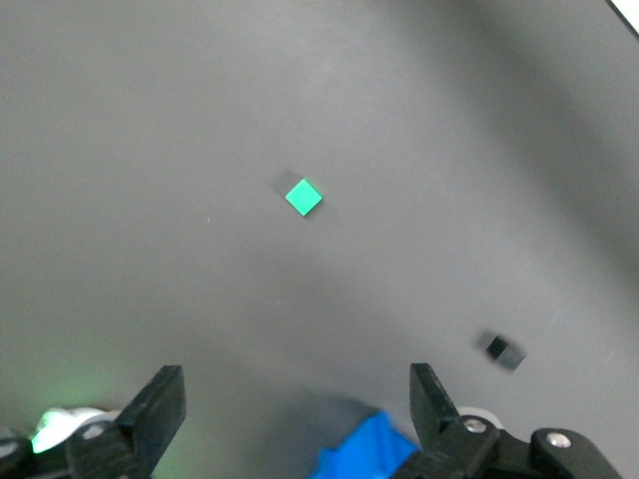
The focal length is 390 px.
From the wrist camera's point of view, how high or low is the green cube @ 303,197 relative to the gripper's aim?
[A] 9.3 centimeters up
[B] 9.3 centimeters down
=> A
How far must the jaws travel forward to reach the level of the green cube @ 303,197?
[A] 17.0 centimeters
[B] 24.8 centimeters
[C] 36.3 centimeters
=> C
